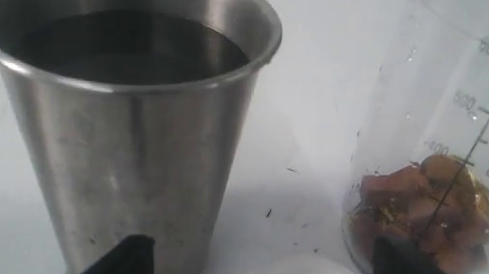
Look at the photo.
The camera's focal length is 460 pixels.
**Question:** Would the left arm have the shorter reach to the steel tumbler, if arms stood at the photo's left and right edges?
**Answer:** Yes

**Question:** Say someone nudges the steel tumbler straight toward the middle of the picture. Would it slide left or right?
**Answer:** Right

